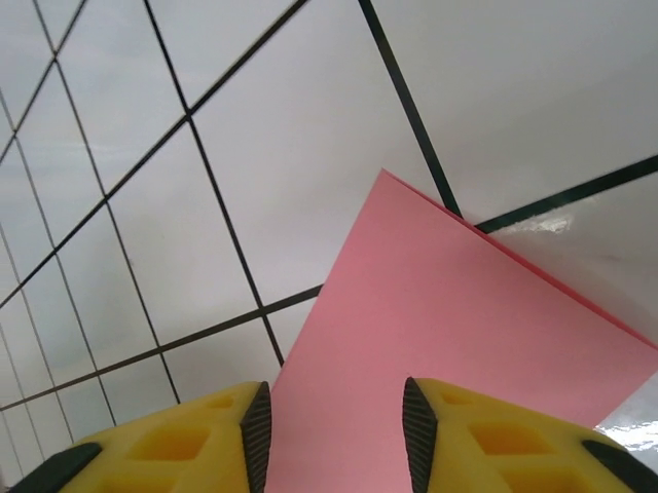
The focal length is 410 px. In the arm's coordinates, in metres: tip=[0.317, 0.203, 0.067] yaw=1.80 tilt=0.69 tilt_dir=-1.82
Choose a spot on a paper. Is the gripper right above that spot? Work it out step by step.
Paper: pixel (422, 298)
Where the gripper would land: (436, 327)
Offset right in the picture ≈ -0.006 m
Offset up in the picture ≈ 0.011 m
Picture right, in the arm's axes = (cos(yaw), sin(yaw)) = (cos(1.80), sin(1.80)) = (-0.227, 0.974)
Picture up, in the arm's axes = (-sin(yaw), cos(yaw)) = (-0.974, -0.227)
Move = offset right · picture right + offset up · picture up = -0.006 · (-0.227, 0.974) + 0.011 · (-0.974, -0.227) = (-0.009, -0.008) m
New position = tip + move = (0.317, 0.203) + (-0.009, -0.008) = (0.308, 0.195) m
Length of the move = √((-0.009)² + (-0.008)²) = 0.012 m
Lined up (within 0.02 m)? 0.012 < 0.02, so yes
